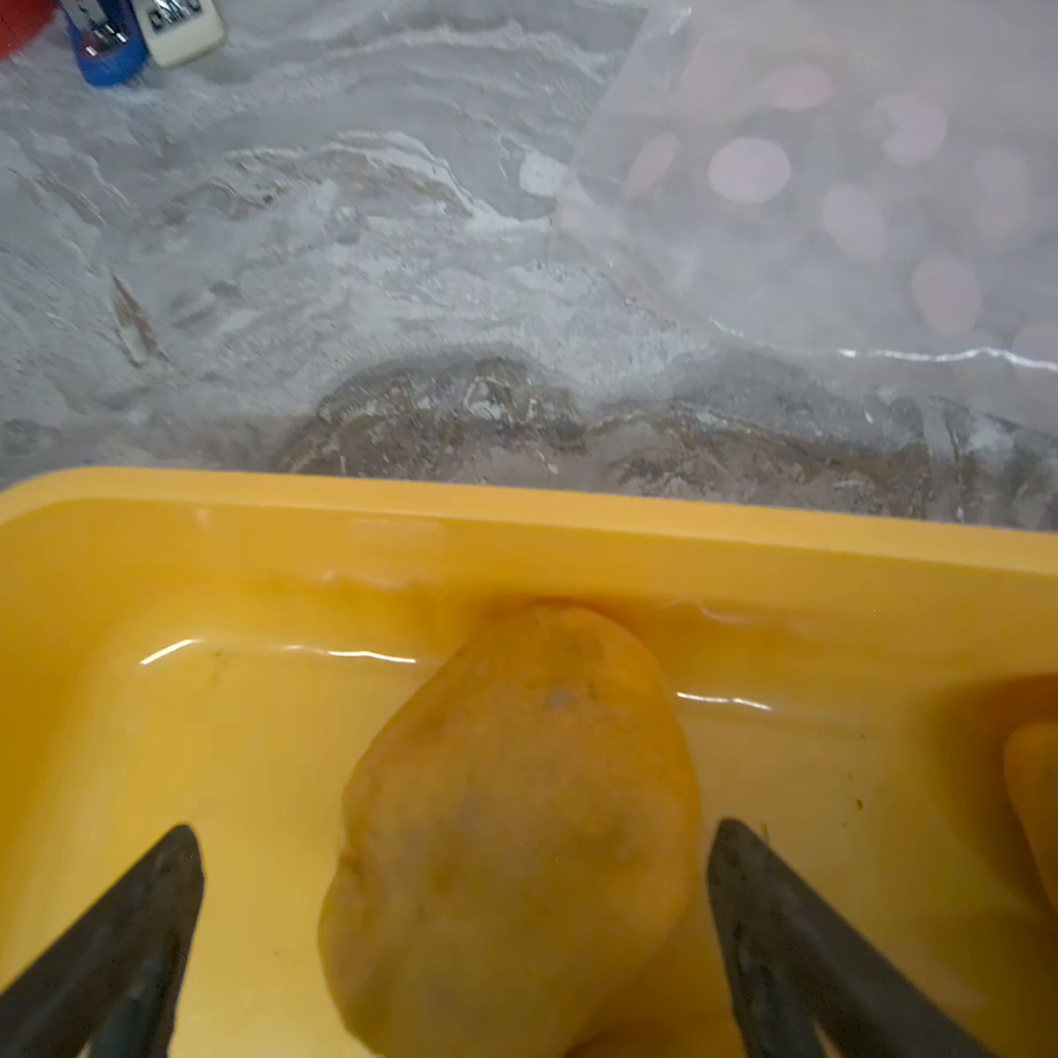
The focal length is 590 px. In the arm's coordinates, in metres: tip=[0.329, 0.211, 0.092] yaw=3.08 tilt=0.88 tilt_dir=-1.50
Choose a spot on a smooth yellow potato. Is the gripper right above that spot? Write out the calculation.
Smooth yellow potato: at (514, 883)
Going straight down, the gripper lands at: (476, 850)
Gap right in the picture ≈ 0.006 m
Gap up in the picture ≈ -0.005 m
Picture right, in the arm's axes = (cos(yaw), sin(yaw)) = (cos(3.08), sin(3.08)) = (-0.998, 0.062)
Picture up, in the arm's axes = (-sin(yaw), cos(yaw)) = (-0.062, -0.998)
Move = gap right · picture right + gap up · picture up = 0.006 · (-0.998, 0.062) + (-0.005) · (-0.062, -0.998) = (-0.006, 0.005) m
New position = tip + move = (0.329, 0.211) + (-0.006, 0.005) = (0.323, 0.216) m
Length of the move = √((-0.006)² + 0.005²) = 0.008 m
Lined up (within 0.02 m)? 0.008 < 0.02, so yes
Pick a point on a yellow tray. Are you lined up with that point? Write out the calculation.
Yellow tray: at (144, 651)
Going straight down, the gripper lands at: (476, 850)
Gap right in the picture ≈ -0.116 m
Gap up in the picture ≈ 0.048 m
Picture right, in the arm's axes = (cos(yaw), sin(yaw)) = (cos(3.08), sin(3.08)) = (-0.998, 0.062)
Picture up, in the arm's axes = (-sin(yaw), cos(yaw)) = (-0.062, -0.998)
Move = gap right · picture right + gap up · picture up = -0.116 · (-0.998, 0.062) + 0.048 · (-0.062, -0.998) = (0.113, -0.055) m
New position = tip + move = (0.329, 0.211) + (0.113, -0.055) = (0.442, 0.156) m
Length of the move = √(0.113² + (-0.055)²) = 0.126 m
Lined up (within 0.02 m)? 0.126 ≥ 0.02, so no
